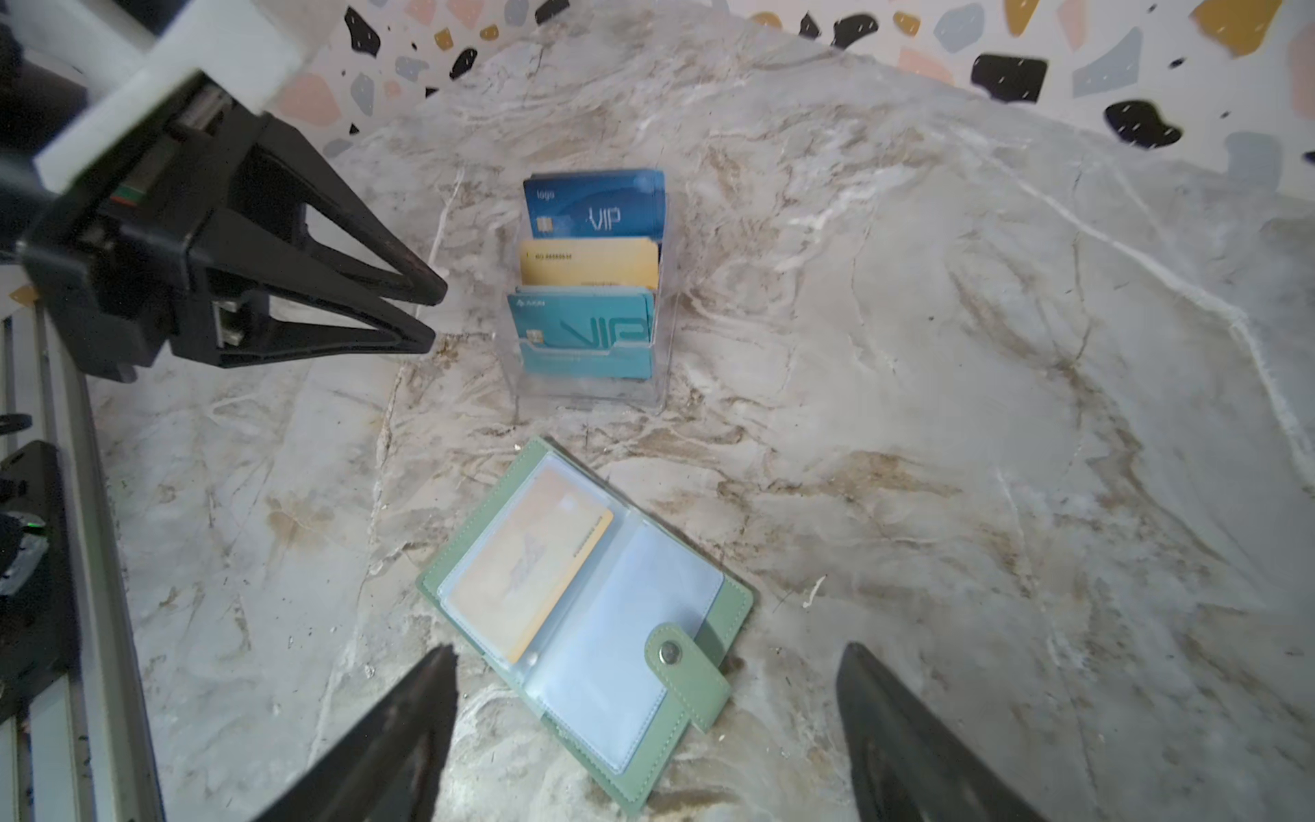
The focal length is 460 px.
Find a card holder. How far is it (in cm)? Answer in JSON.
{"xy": [646, 592], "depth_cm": 23.5}
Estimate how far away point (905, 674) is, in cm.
21.0
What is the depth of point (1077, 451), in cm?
24.4
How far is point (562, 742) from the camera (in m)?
0.215
